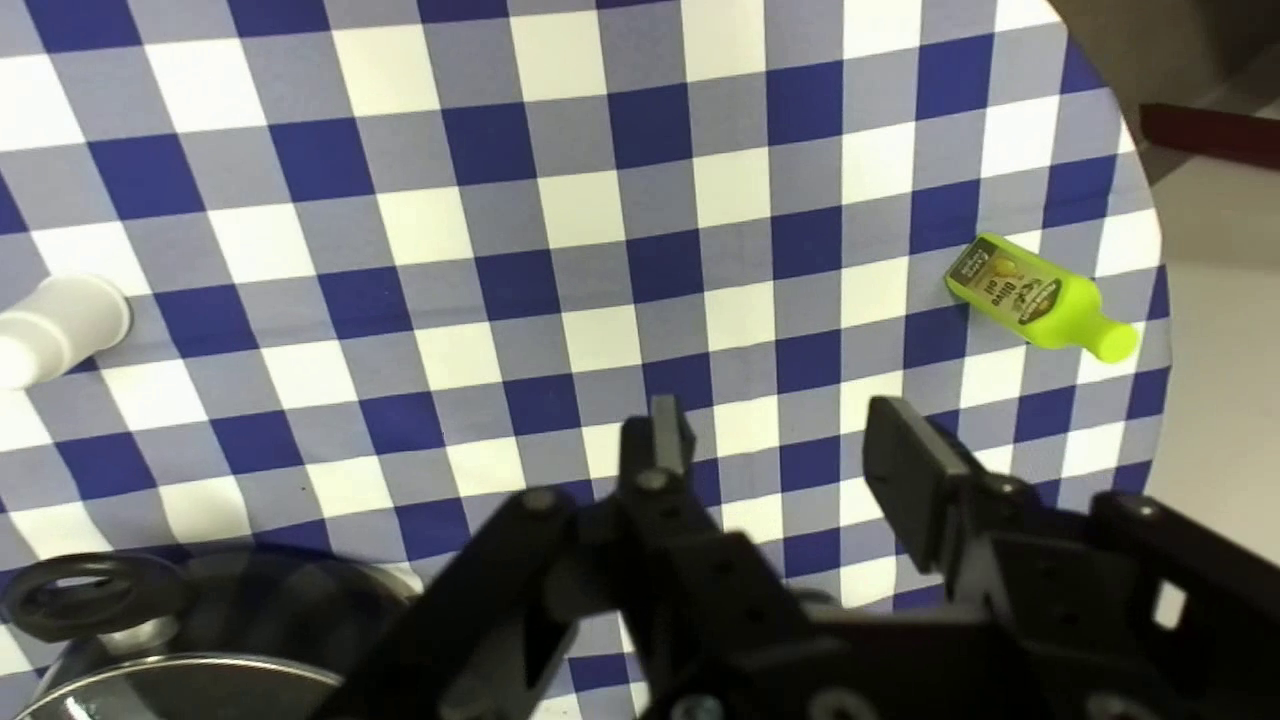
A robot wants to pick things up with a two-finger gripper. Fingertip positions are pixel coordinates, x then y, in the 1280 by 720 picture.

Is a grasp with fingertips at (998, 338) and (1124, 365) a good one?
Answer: No

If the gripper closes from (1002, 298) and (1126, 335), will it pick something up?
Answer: Yes

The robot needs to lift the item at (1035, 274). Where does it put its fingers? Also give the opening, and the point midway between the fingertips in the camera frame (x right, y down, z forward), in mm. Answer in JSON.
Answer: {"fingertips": [[1025, 361], [1101, 263]], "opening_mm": 60, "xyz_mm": [218, -25, 380]}

